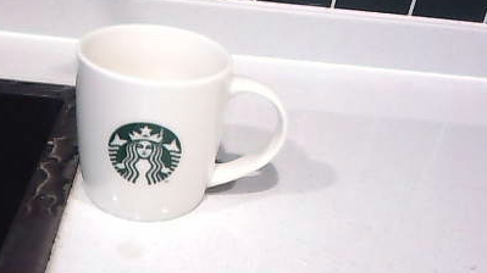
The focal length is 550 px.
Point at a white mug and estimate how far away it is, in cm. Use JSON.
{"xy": [154, 121], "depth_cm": 28.2}
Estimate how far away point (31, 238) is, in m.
0.29
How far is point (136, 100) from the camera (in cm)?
27.6
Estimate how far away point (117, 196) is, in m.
0.31
